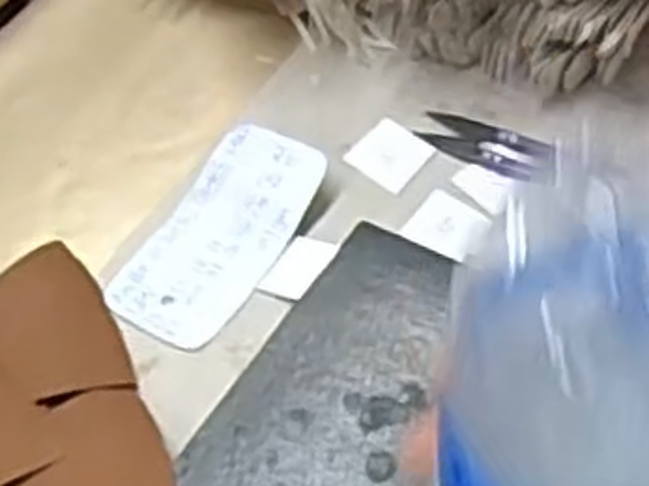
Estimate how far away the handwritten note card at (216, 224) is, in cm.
50.3
